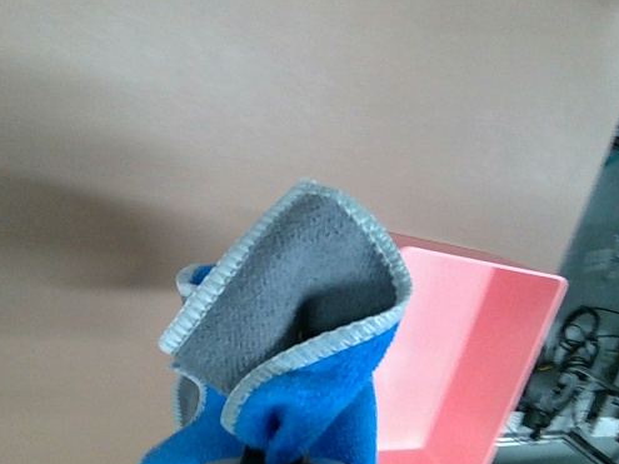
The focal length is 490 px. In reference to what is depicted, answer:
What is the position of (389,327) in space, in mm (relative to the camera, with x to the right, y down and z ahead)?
(22, 26, 133)

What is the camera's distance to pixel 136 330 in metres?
0.470

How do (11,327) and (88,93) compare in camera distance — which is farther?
(11,327)

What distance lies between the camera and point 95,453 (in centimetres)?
49.2

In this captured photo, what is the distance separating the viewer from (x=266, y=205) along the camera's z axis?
1.589 feet

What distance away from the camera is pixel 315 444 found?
13.8cm

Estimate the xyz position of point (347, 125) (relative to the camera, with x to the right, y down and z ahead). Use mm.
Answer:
(38, -106, 492)

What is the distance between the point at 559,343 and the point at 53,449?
177.1 cm

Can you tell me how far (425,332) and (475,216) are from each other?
0.159 metres

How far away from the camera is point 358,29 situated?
0.467 m

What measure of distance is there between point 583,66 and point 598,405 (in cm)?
187.1

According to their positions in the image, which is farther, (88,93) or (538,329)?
(538,329)

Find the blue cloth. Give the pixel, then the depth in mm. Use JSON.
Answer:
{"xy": [285, 344], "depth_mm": 144}

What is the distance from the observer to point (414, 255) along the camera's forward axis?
0.572 meters

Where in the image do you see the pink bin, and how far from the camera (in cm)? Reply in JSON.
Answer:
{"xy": [460, 369], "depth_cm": 65.2}

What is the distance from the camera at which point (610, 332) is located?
1.864 meters

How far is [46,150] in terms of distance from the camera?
398 millimetres

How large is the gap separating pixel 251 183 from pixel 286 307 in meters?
0.338

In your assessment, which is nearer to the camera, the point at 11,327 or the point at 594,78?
the point at 11,327
